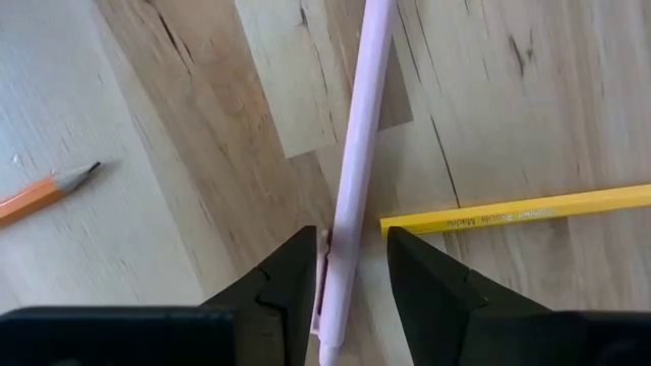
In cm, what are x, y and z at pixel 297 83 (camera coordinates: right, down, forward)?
(-1.0, -3.3, 10.6)

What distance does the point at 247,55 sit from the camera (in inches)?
4.10

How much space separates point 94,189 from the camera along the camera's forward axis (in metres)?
0.112

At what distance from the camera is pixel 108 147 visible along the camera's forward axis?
11.0 cm

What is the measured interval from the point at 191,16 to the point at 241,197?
0.059 m

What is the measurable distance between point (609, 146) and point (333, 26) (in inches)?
3.97

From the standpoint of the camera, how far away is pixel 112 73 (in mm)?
105

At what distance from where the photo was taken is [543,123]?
0.356ft

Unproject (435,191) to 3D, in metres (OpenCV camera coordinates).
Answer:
(0.037, 0.002, 0.113)

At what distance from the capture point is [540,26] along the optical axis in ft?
0.337

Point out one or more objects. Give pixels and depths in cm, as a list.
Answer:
- pale pink stick (358, 132): 10.3 cm
- yellow pencil (519, 207): 11.1 cm

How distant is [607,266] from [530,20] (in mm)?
92

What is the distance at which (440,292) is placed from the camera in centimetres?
6.9

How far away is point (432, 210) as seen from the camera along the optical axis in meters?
0.114
